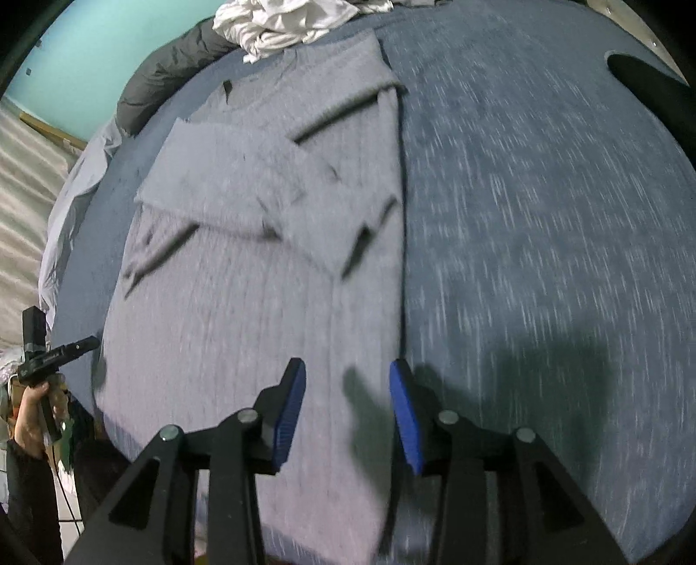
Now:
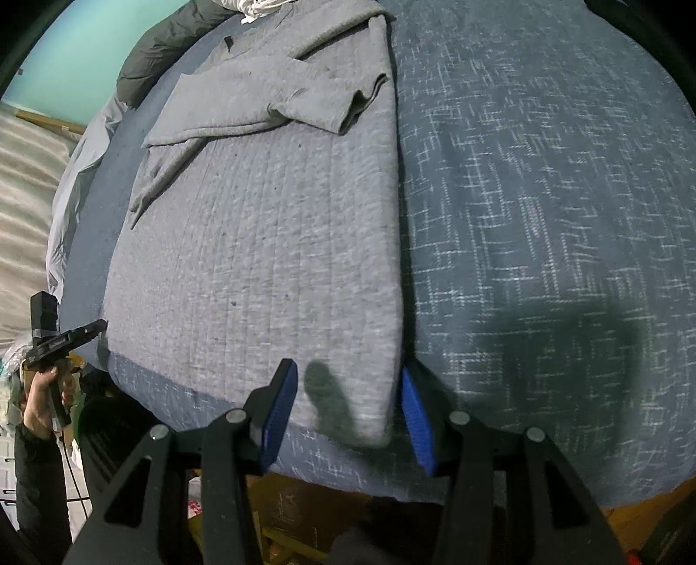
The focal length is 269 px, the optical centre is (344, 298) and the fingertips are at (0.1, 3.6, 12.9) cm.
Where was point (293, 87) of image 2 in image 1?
[291, 187]
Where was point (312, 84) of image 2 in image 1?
[312, 186]
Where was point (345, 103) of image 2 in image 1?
[348, 239]
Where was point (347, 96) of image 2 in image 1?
[352, 228]
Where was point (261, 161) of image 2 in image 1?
[257, 286]
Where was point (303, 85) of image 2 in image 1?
[302, 185]
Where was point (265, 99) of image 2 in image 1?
[260, 198]
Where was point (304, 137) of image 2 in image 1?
[303, 270]
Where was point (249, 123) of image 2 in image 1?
[243, 229]
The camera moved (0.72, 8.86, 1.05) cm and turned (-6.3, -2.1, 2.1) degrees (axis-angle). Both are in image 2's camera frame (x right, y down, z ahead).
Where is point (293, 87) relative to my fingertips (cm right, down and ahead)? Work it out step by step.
Match in image 1: (291, 187)
Lens distortion: too large to triangulate
Estimated depth ≈ 19.7 cm
Right of the camera ≈ -5.0 cm
Down from the camera ≈ -20.5 cm
Offset = (right, down, depth) − fingertips = (-5.0, -20.5, 19.7) − (0.1, 3.6, 12.9) = (-5.1, -24.1, 6.8) cm
Would closing now pinch that exact spot? no
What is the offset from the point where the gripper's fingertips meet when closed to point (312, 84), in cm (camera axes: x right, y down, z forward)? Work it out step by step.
Match in image 1: (312, 186)
Lens distortion: too large to triangulate
Estimated depth ≈ 18.9 cm
Right of the camera ≈ -3.0 cm
Down from the camera ≈ -19.9 cm
Offset = (right, down, depth) − fingertips = (-3.0, -19.9, 18.9) − (0.1, 3.6, 12.9) = (-3.1, -23.5, 6.0) cm
Would closing now pinch that exact spot? no
